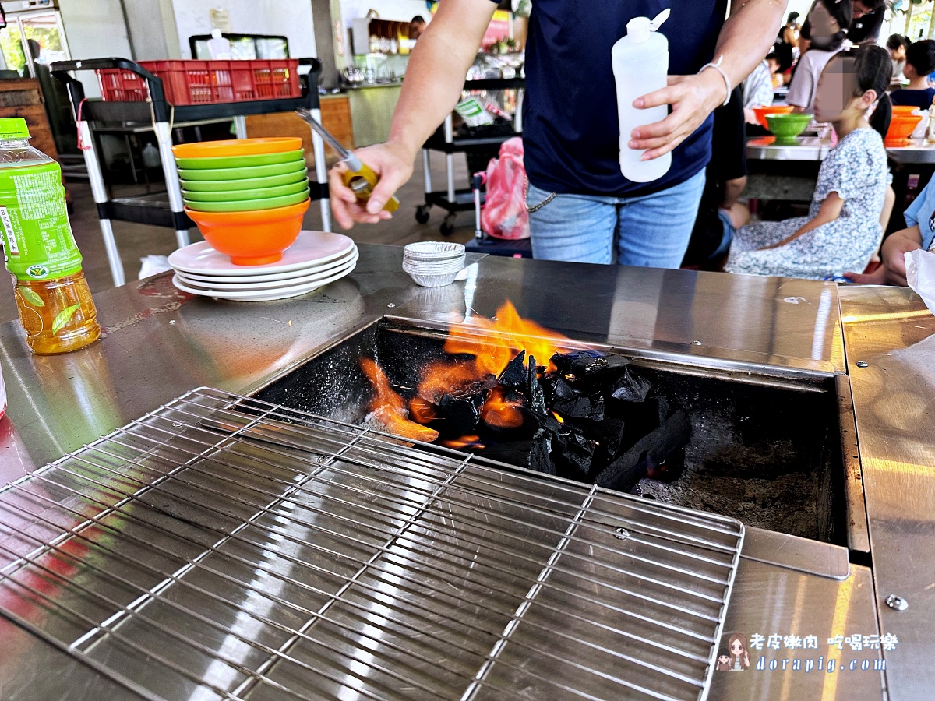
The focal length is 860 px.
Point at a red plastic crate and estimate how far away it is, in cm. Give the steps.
Pixel: (206, 81)
Edge pixels: (100, 83), (296, 78)
Span in the image = sqrt((296 - 100)^2 + (83 - 78)^2) = 196 px
Real span: about 55.5 cm
Depth = focal length * real span / span in the image = 860 * 55.5 / 196 = 243.5 cm
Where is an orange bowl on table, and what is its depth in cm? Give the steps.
Pixel: (238, 146)
Edge pixels: (172, 151), (301, 143)
Span in the image = sqrt((301 - 172)^2 + (151 - 143)^2) = 129 px
Real span: about 16.1 cm
Depth = focal length * real span / span in the image = 860 * 16.1 / 129 = 107.3 cm
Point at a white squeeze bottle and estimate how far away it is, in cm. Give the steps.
Pixel: (635, 83)
Edge pixels: (639, 181), (642, 18)
Span in the image = sqrt((642 - 639)^2 + (181 - 18)^2) = 163 px
Real span: about 20.8 cm
Depth = focal length * real span / span in the image = 860 * 20.8 / 163 = 109.7 cm
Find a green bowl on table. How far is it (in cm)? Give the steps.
Pixel: (241, 172)
Edge pixels: (178, 176), (305, 168)
Span in the image = sqrt((305 - 178)^2 + (176 - 168)^2) = 127 px
Real span: about 15.6 cm
Depth = focal length * real span / span in the image = 860 * 15.6 / 127 = 105.6 cm
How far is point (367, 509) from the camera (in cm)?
70.9
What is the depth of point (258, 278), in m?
1.095
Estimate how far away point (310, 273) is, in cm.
112.1
